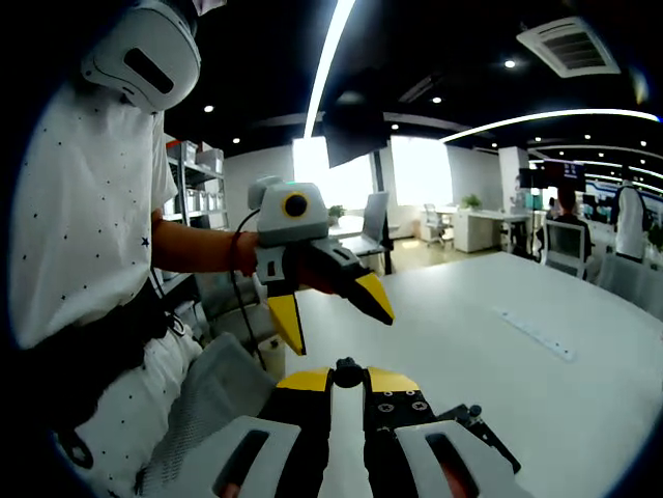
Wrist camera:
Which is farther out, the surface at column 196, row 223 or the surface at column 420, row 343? The surface at column 196, row 223
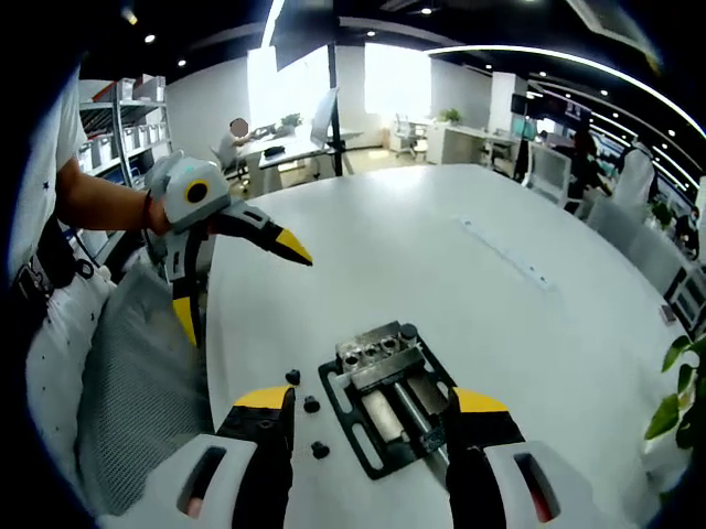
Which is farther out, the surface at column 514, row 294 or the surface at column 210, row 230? The surface at column 514, row 294
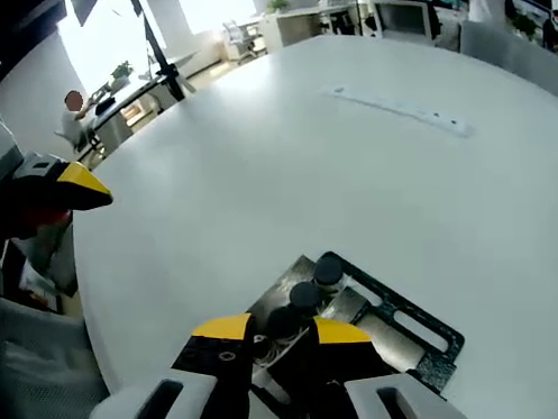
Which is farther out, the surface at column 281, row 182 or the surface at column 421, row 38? The surface at column 421, row 38
